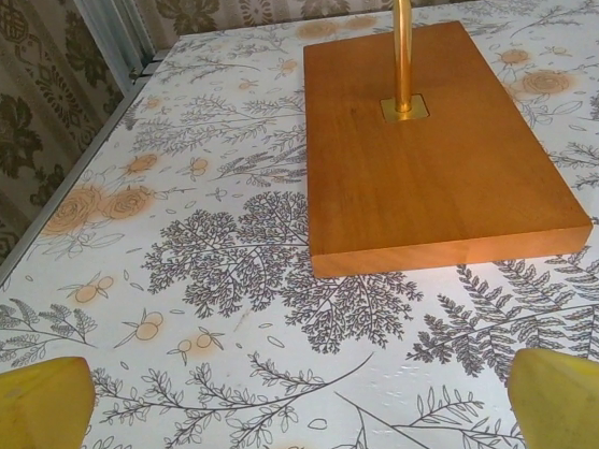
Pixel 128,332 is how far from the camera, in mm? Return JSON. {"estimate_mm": 199}
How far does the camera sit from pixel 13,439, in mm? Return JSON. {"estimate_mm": 70}
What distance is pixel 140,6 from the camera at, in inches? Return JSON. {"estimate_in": 17.1}
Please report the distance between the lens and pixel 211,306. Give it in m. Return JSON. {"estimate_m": 0.201}
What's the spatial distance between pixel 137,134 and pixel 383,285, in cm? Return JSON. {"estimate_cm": 22.7}
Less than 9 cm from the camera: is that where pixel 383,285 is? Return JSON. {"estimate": false}
